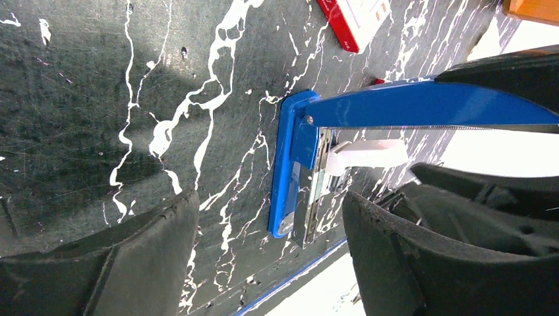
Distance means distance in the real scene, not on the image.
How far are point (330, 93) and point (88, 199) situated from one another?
0.181 meters

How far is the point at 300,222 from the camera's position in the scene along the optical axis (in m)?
0.249

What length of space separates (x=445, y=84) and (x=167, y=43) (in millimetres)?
121

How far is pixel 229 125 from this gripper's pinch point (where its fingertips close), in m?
0.052

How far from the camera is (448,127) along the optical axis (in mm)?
133

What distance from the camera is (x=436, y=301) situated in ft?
0.211

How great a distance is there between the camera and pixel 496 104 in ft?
0.360

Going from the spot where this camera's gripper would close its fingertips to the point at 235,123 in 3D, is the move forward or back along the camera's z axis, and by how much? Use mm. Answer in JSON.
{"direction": "forward", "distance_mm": 26}

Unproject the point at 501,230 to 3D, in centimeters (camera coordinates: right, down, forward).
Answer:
(15.5, 4.8, 19.2)

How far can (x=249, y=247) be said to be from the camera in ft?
0.889

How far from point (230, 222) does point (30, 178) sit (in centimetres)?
13.8

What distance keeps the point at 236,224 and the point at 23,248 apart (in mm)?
137

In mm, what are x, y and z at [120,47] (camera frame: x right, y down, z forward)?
(-61, -45, 112)

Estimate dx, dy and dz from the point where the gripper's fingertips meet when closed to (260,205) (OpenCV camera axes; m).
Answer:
(-0.010, 0.020, 0.095)

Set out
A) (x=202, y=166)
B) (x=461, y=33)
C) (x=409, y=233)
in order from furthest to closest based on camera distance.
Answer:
(x=461, y=33)
(x=202, y=166)
(x=409, y=233)

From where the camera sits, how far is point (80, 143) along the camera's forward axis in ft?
0.393

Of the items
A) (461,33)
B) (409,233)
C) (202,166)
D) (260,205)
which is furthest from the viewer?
(461,33)

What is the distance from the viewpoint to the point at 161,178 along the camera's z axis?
15.9 cm

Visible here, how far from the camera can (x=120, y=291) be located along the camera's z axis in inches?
2.90

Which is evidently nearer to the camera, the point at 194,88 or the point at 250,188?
the point at 194,88

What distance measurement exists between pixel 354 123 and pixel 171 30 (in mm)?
105

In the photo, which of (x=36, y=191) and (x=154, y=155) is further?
(x=154, y=155)

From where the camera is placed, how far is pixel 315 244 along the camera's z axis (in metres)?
0.401

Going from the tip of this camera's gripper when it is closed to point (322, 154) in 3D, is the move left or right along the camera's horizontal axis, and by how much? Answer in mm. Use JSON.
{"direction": "right", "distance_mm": 38}

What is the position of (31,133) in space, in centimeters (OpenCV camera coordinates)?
(-9.2, -1.0, 10.6)

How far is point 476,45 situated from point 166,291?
54.6cm

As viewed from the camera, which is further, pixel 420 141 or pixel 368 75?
pixel 420 141
